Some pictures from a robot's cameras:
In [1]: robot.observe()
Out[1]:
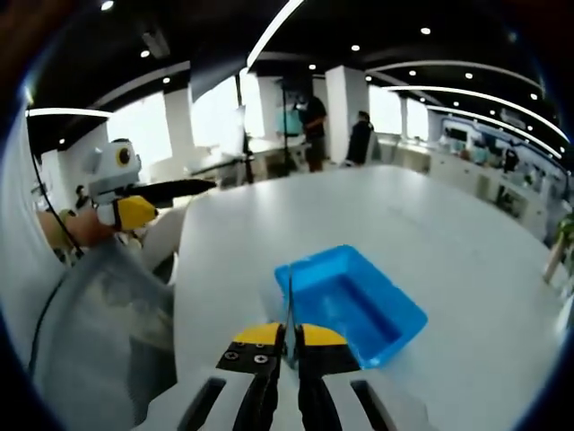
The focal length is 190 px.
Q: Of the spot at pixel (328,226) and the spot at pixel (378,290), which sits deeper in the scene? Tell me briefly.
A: The spot at pixel (328,226), it's more distant.
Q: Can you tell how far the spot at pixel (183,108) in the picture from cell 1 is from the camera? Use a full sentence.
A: The camera is 275.2 centimetres from the spot at pixel (183,108) in the picture from cell 1.
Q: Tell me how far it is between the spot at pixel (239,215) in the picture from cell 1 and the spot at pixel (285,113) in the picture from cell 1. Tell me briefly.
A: Just about 148.6 centimetres.
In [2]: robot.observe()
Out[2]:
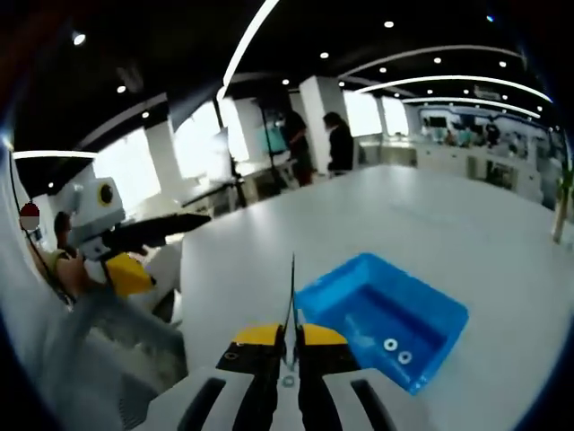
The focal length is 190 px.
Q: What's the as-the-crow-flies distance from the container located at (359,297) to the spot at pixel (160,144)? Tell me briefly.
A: I get 414.1 centimetres.
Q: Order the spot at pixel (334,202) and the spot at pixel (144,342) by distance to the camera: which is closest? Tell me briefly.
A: It looks like the spot at pixel (144,342) is nearer.
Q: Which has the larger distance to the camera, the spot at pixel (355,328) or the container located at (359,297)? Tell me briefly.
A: The container located at (359,297) is further away.
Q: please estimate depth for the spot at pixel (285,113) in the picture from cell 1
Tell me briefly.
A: Somewhere near 155.8 centimetres.
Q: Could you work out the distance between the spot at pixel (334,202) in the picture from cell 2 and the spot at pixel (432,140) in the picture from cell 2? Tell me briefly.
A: About 474.0 centimetres apart.
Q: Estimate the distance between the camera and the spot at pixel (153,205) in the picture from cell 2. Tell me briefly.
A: Approximately 317.0 centimetres.
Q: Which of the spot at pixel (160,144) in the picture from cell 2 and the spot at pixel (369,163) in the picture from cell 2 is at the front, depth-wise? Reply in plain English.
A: Going with the spot at pixel (369,163) in the picture from cell 2.
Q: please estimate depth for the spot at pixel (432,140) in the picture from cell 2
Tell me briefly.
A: Approximately 324.2 centimetres.
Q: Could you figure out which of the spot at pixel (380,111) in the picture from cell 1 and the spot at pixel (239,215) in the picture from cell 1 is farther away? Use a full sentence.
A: The spot at pixel (380,111) in the picture from cell 1 is farther.
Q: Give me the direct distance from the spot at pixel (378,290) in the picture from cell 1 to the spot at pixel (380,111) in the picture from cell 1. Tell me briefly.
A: Around 501.1 centimetres, point to point.
